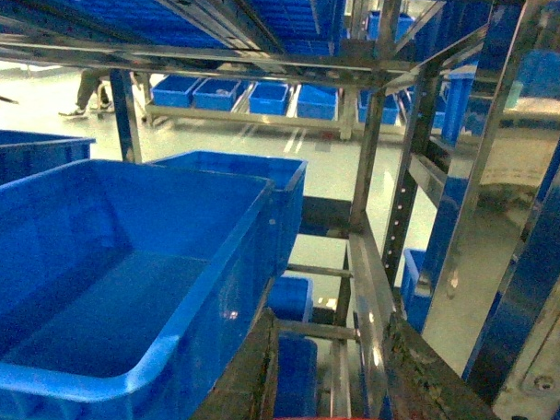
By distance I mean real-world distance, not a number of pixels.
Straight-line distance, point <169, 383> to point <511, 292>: 10.5 inches.
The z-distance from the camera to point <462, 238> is 8.1 inches.
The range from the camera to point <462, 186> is 7.8 inches.
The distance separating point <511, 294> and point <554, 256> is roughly 2.3 inches.
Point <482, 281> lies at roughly 8.5 inches from the camera.
